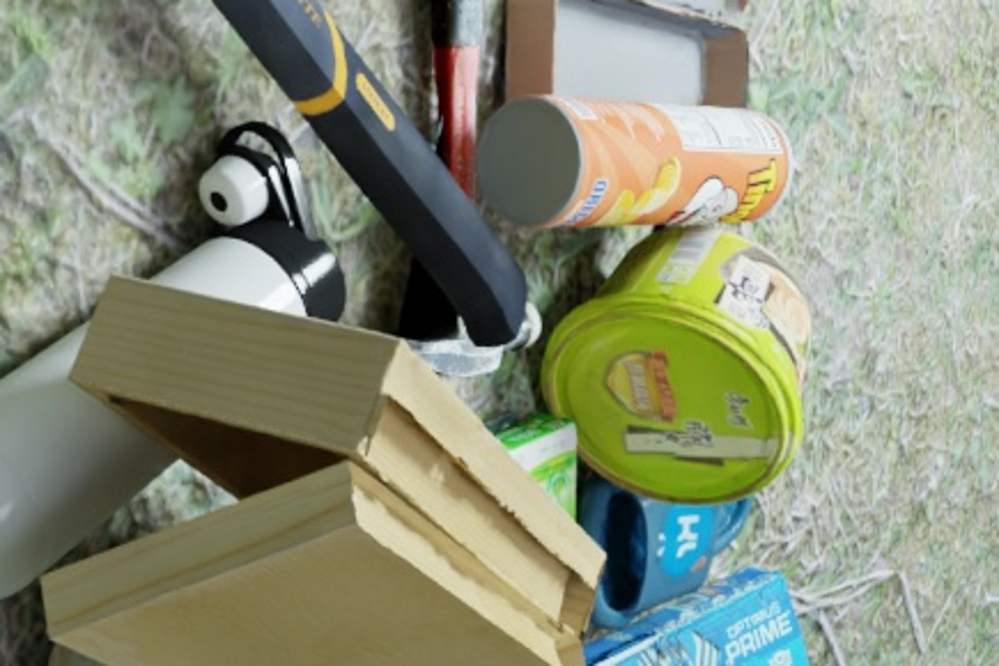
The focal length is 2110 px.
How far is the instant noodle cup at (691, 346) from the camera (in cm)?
116.4
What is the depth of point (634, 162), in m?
1.050
